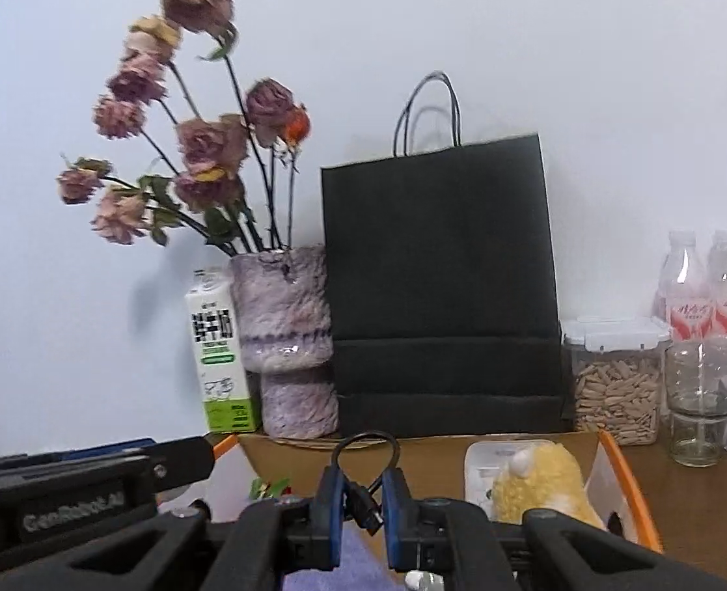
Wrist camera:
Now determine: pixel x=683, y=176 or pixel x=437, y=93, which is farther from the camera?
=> pixel x=437, y=93
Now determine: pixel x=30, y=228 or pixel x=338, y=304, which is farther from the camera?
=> pixel x=30, y=228
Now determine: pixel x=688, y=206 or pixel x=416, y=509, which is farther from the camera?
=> pixel x=688, y=206
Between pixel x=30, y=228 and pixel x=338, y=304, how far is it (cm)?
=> 88.3
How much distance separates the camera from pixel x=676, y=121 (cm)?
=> 47.6
